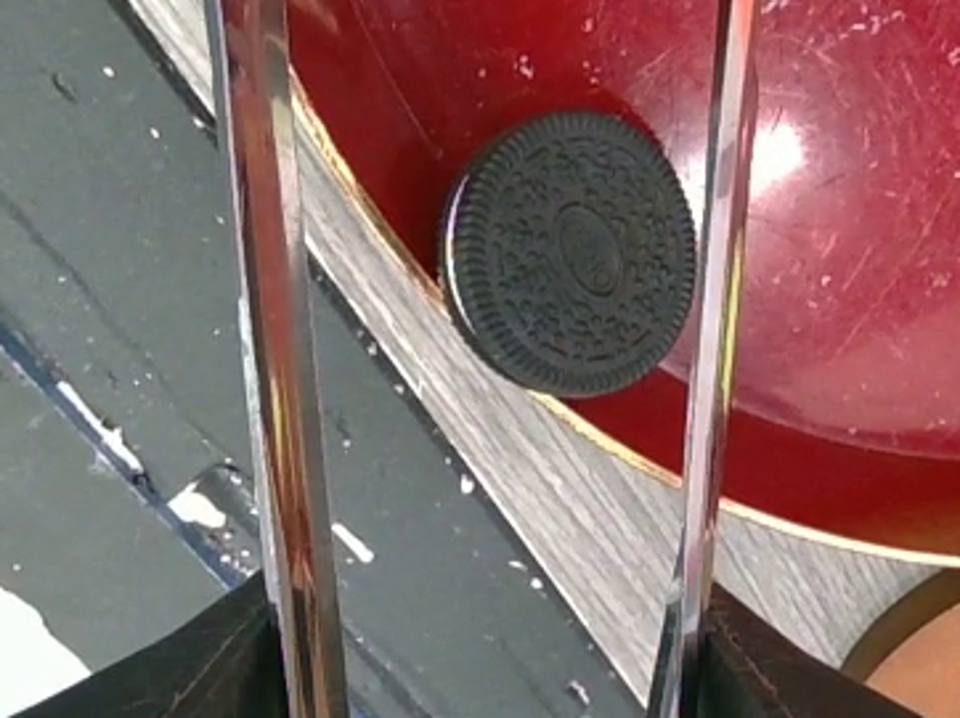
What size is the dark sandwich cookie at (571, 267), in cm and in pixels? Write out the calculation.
Actual size ≈ 4.5 cm
Opposite edges: (534, 117), (603, 392)
Size in the image = √((603 - 534)² + (392 - 117)²) = 284 px
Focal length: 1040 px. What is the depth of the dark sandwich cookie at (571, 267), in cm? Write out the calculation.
Depth = focal length · actual size / size in the image = 1040 · 4.5 / 284 = 16.5 cm
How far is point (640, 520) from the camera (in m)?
0.228
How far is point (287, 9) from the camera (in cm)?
15.3
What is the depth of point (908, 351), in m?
0.202
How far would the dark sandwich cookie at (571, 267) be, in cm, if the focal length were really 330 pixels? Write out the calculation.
Depth = focal length · actual size / size in the image = 330 · 4.5 / 284 = 5.2 cm
